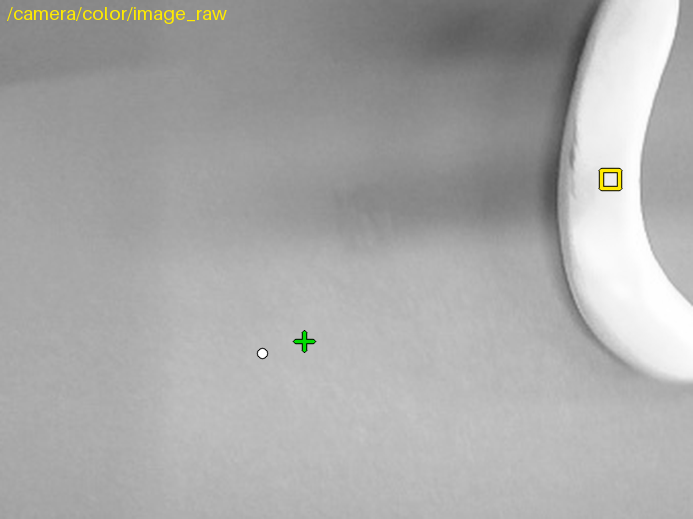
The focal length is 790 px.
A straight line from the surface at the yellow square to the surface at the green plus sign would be 151 mm long.
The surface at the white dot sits 362 mm from the camera.
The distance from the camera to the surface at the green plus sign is 360 mm.
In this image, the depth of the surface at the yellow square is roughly 310 mm.
